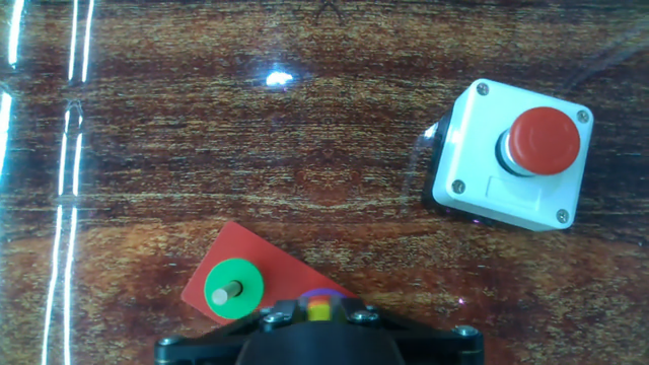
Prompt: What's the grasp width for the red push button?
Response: Approx. 3.3 cm

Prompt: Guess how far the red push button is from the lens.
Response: Approx. 22.1 cm

